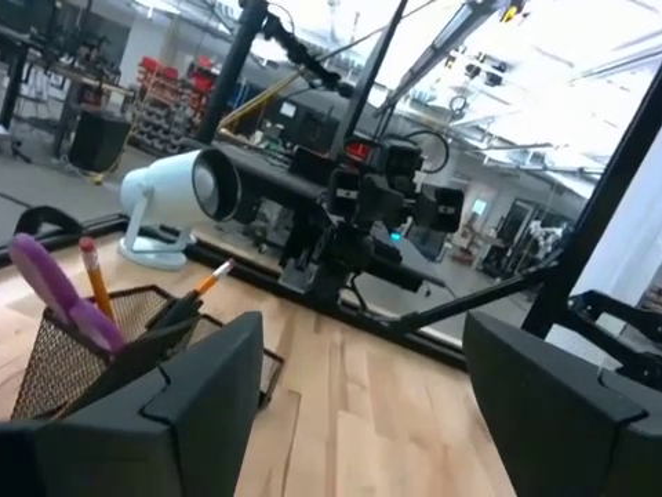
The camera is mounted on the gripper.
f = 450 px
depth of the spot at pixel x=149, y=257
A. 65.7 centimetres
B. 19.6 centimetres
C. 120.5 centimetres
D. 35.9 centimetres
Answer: A
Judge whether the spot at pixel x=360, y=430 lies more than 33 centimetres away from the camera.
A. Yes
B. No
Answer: A
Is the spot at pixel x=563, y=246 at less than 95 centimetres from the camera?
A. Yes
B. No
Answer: A
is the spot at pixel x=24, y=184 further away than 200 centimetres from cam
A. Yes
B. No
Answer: A
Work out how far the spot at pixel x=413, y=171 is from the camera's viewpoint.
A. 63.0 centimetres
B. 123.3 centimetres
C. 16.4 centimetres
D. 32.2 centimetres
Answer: A
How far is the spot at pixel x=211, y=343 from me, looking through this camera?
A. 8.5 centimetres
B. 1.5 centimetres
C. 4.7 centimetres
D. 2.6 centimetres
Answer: A
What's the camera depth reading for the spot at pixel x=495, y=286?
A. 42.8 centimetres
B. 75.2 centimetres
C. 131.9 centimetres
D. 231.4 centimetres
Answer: B
